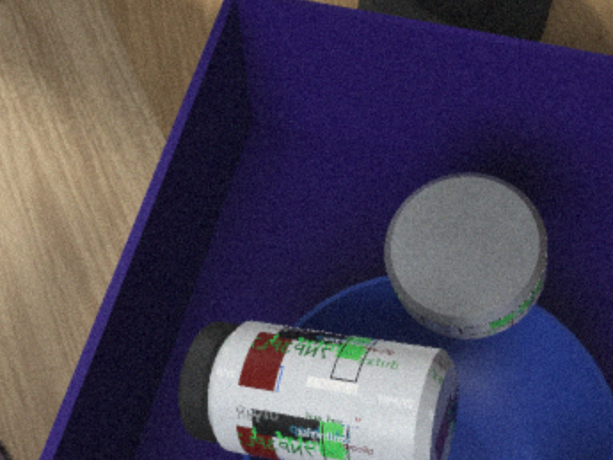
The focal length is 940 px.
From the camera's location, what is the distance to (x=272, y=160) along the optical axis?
25.70 inches

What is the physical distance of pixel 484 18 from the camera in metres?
0.674

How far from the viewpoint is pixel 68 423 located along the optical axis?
0.434 m

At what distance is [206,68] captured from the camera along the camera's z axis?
54.3 cm

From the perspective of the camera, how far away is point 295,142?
25.99 inches

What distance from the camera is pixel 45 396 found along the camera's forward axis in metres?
0.569

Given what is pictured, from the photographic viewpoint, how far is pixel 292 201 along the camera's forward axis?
63.4cm

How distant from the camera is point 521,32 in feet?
2.189

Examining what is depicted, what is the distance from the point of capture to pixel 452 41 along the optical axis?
0.556 metres
